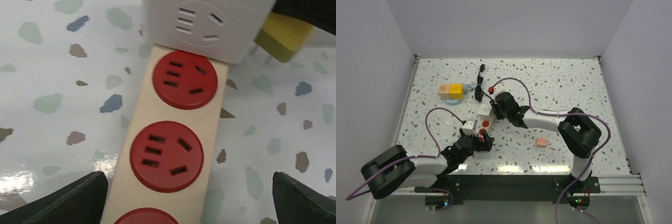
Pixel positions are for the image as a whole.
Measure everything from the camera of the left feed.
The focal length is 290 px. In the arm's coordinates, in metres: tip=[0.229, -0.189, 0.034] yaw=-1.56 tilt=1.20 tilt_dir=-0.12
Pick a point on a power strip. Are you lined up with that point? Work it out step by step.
Power strip: pixel (172, 158)
Spot straight below the gripper: (188, 178)
Offset right in the picture ≈ -0.012 m
Offset up in the picture ≈ 0.007 m
Picture right, in the arm's axes = (cos(yaw), sin(yaw)) = (cos(-1.56), sin(-1.56)) = (0.011, -1.000)
Picture up, in the arm's axes = (-sin(yaw), cos(yaw)) = (1.000, 0.011)
Move = offset right × picture right + offset up × picture up = -0.012 × (0.011, -1.000) + 0.007 × (1.000, 0.011) = (0.007, 0.012) m
Target = tip + move = (0.229, -0.189) + (0.007, 0.012) = (0.236, -0.177) m
Distance to move = √(0.007² + 0.012²) = 0.014 m
Lined up (within 0.02 m)? 0.014 < 0.02, so yes
